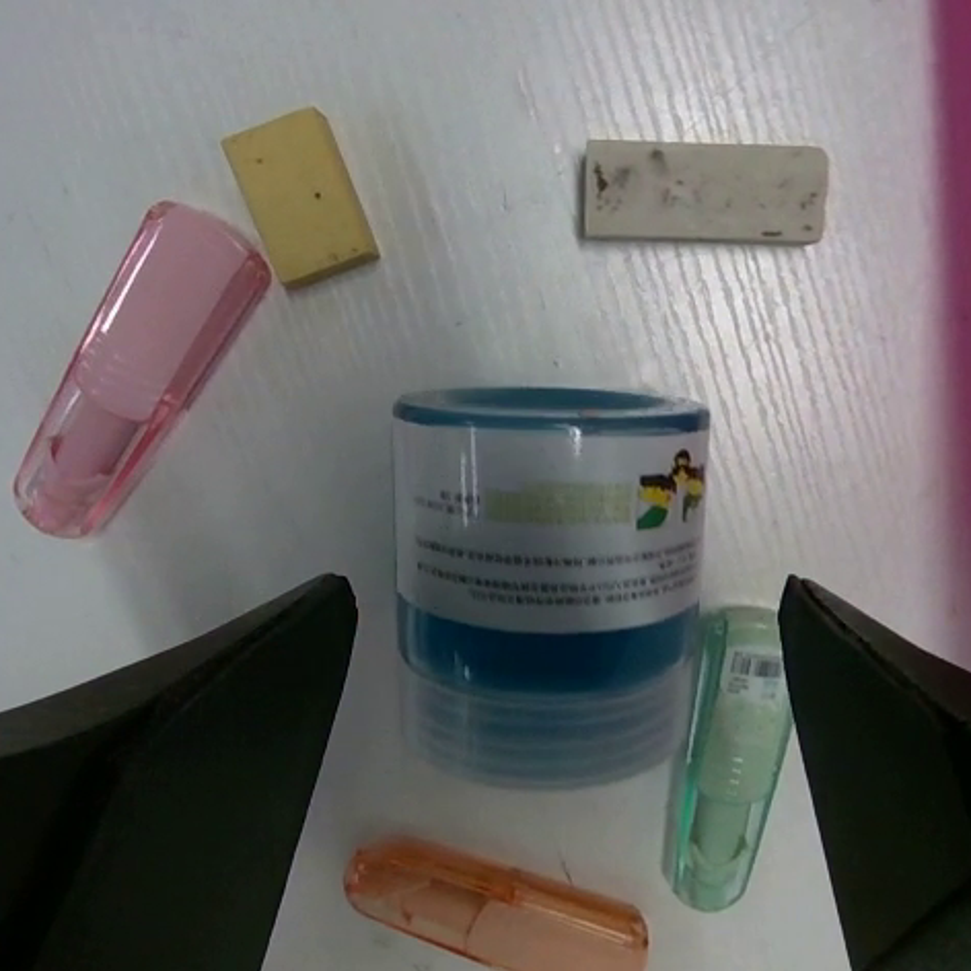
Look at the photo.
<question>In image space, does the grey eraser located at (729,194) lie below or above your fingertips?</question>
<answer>above</answer>
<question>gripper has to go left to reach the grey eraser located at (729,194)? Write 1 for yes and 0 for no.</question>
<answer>0</answer>
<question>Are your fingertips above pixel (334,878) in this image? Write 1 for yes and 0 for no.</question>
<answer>1</answer>
